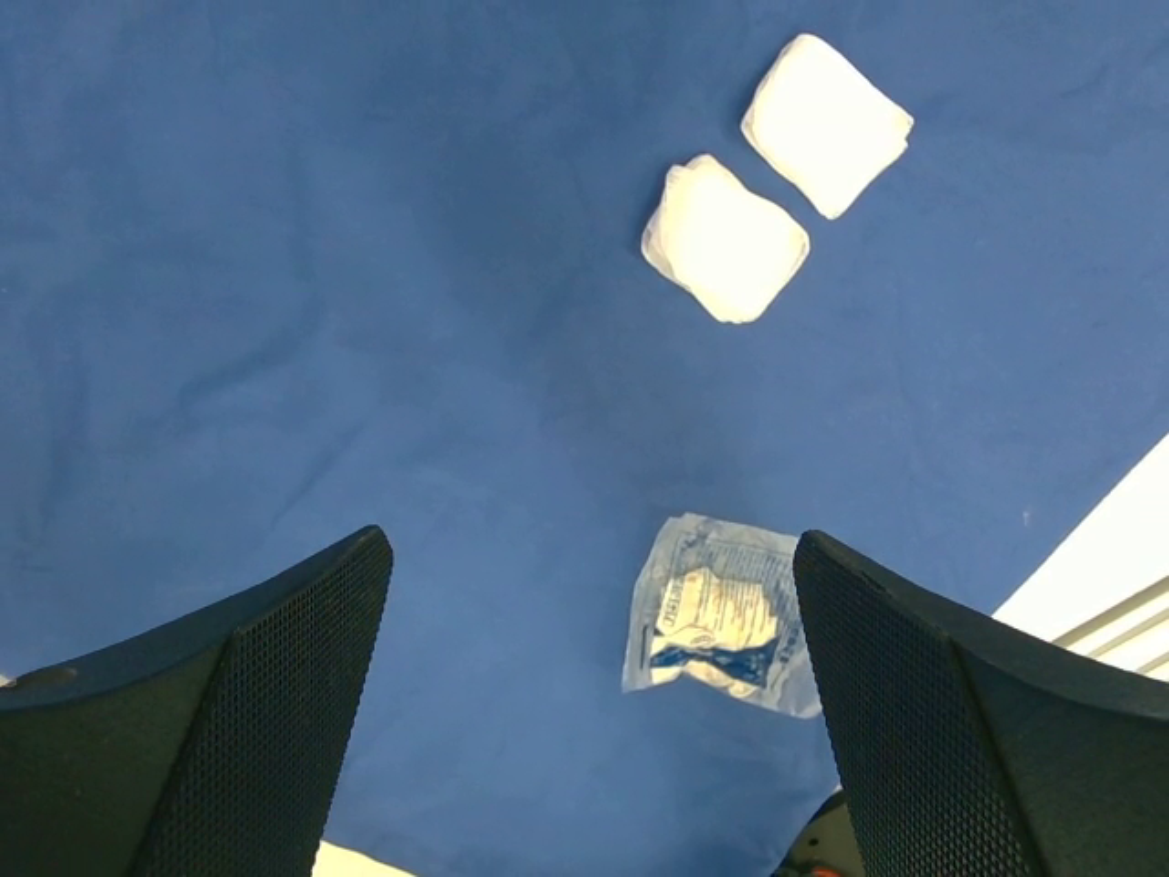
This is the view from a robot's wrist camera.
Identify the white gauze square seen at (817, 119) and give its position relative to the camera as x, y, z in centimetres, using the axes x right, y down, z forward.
(9.8, -14.4, 31.3)
